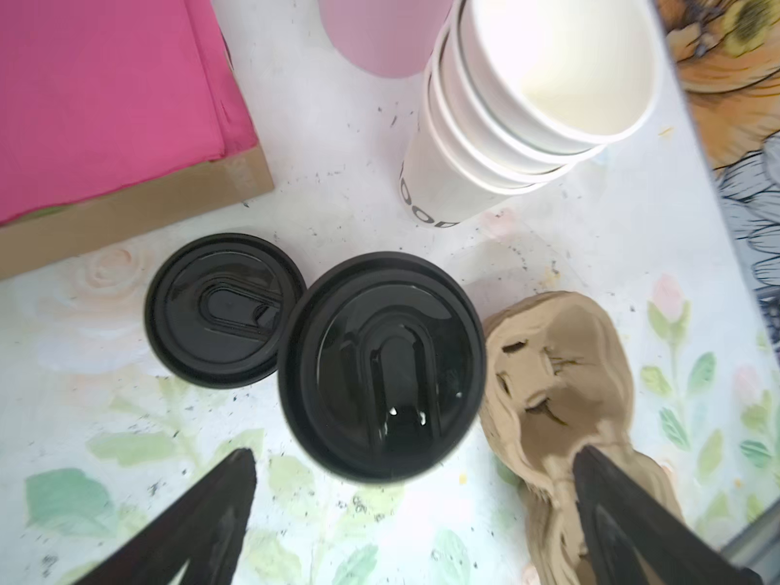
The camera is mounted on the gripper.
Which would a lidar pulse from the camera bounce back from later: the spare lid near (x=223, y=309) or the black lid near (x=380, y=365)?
the spare lid
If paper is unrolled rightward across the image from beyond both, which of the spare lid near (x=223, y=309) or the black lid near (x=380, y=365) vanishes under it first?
the spare lid
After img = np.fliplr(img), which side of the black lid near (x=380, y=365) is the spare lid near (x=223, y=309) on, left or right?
right
